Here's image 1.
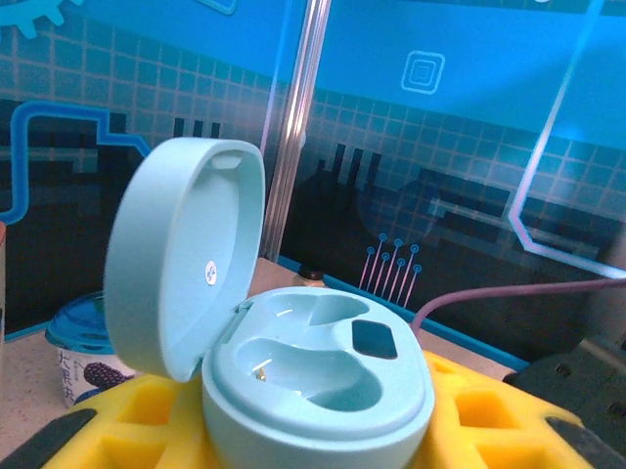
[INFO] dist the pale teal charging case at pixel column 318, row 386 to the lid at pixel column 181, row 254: 3.3 cm
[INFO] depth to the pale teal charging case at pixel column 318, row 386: 6.5 cm
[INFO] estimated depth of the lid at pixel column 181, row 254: 6.6 cm
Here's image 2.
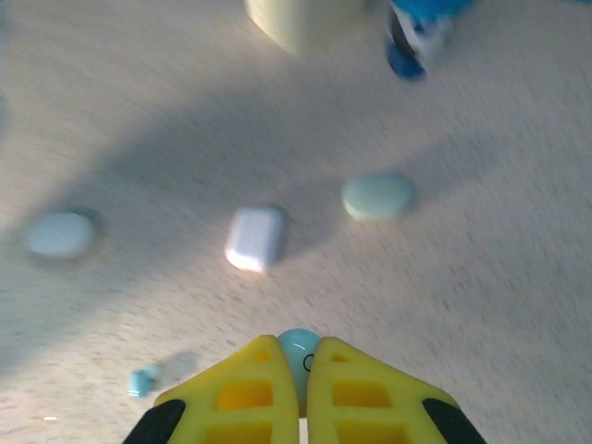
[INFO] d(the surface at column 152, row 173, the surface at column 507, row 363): 37.0 cm
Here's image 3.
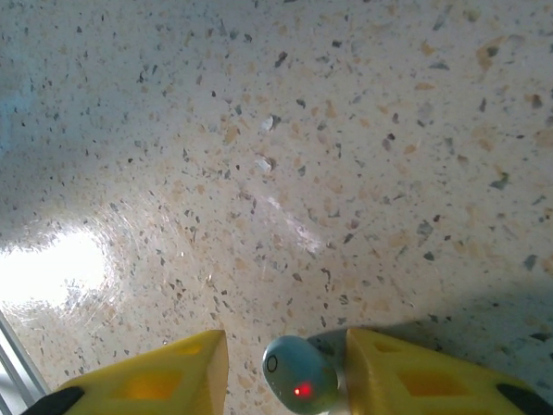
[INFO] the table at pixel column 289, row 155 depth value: 9.6 cm
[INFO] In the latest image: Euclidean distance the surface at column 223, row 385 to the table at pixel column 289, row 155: 6.0 cm
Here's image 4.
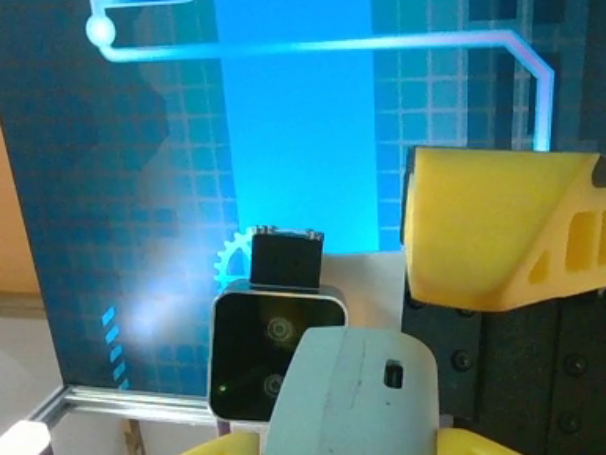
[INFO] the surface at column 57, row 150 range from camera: 87.9 cm
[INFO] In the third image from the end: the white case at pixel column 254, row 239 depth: 31.6 cm
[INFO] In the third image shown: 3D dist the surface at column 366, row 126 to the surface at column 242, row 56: 4.0 cm
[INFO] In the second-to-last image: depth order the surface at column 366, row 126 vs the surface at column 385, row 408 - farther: The surface at column 366, row 126
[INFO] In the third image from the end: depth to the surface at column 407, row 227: 33.1 cm
